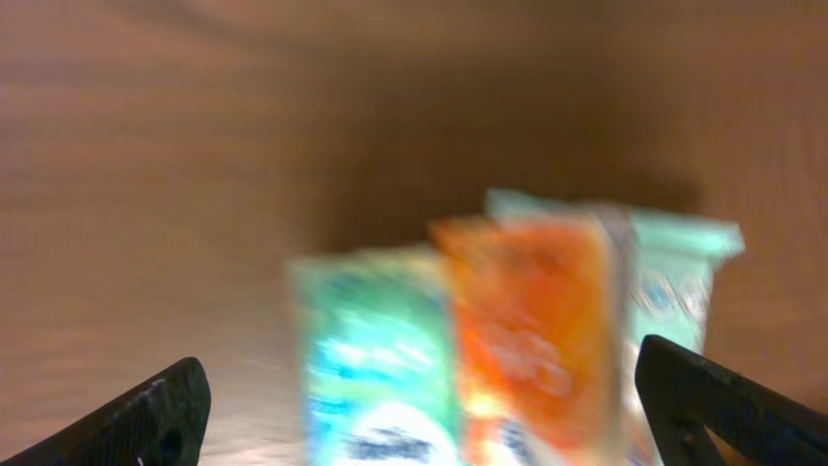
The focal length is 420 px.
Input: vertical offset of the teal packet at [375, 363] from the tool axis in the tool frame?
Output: Down 3.1 centimetres
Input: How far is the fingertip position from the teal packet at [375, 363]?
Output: Roughly 5.3 centimetres
